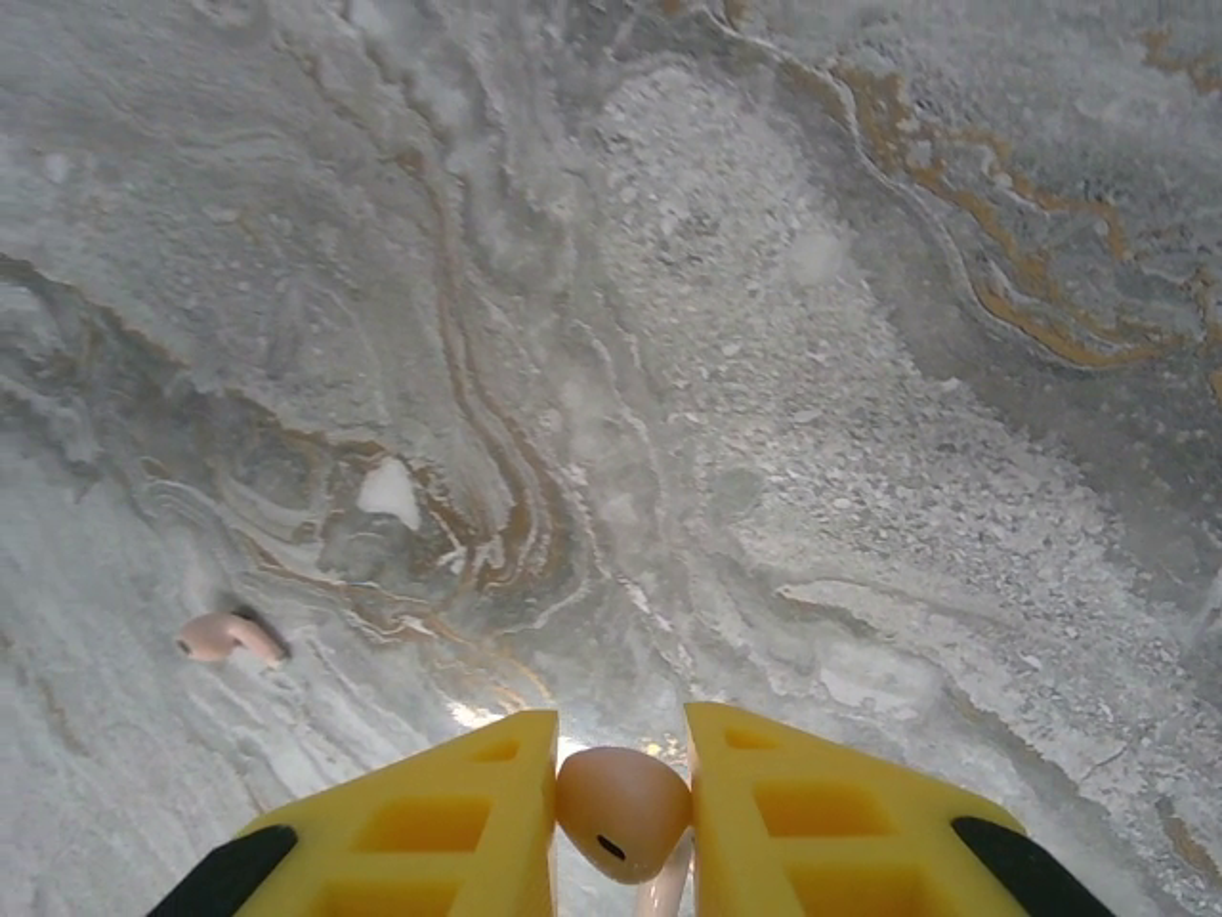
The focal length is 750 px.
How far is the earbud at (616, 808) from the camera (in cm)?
8.8
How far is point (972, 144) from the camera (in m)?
0.149
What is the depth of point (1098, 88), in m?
0.140
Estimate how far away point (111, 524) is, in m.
0.250
